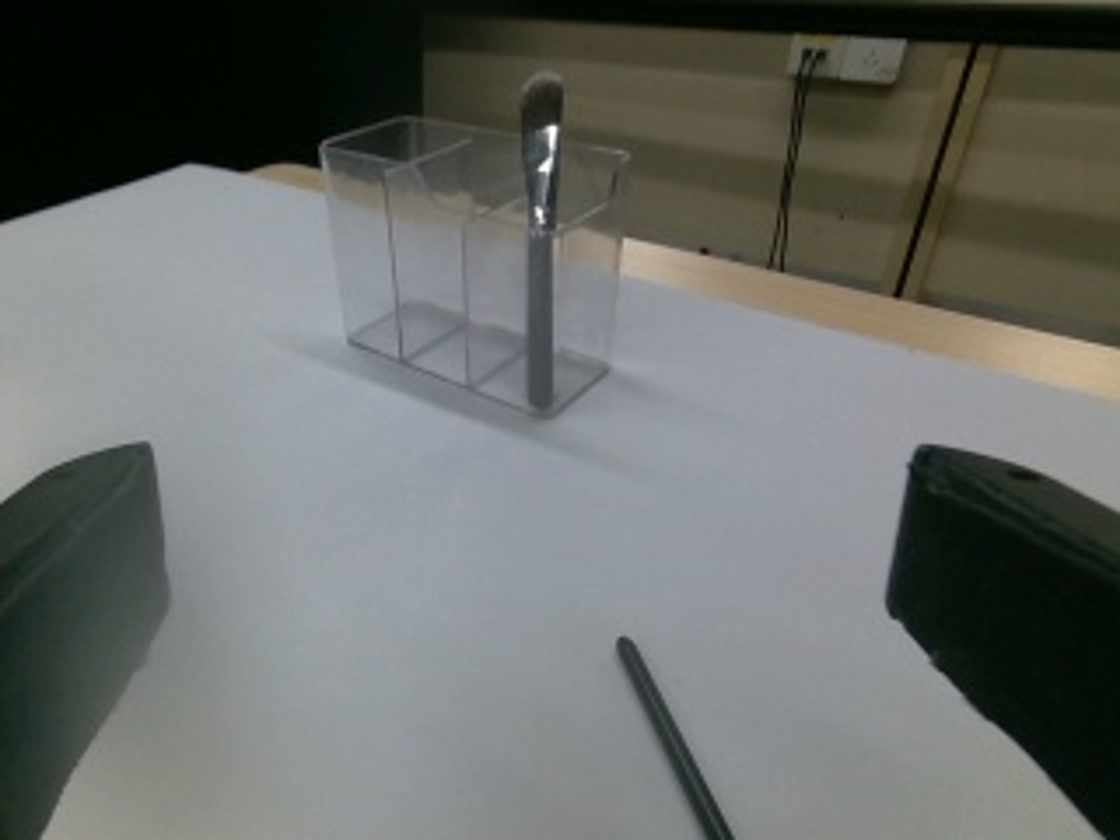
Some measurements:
Q1. Check whether the width of the organizer is under 200 millimetres.
A1. yes

Q2. which of the makeup brush and the thin black pen does the camera see from farther away
A2. the makeup brush

Q3. The organizer — depth?
A3. 336 millimetres

Q4. The thin black pen near column 701, row 803 and the organizer near column 425, row 176: distance?
A4. 262 millimetres

